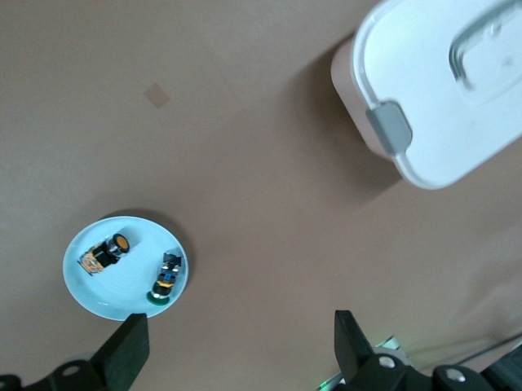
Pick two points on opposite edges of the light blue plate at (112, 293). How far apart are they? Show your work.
Actual span ≈ 18.8 cm
Edges: (63, 268), (188, 268)
Span in the image = 188 − 63 = 125 px
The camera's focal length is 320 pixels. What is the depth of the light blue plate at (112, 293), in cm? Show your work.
Depth = focal length × actual span / span in the image = 320 × 18.8 / 125 = 48.1 cm
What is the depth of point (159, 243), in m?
0.509
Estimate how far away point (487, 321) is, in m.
0.704
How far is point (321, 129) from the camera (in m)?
0.511
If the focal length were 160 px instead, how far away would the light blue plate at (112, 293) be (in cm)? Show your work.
Depth = focal length × actual span / span in the image = 160 × 18.8 / 125 = 24.1 cm
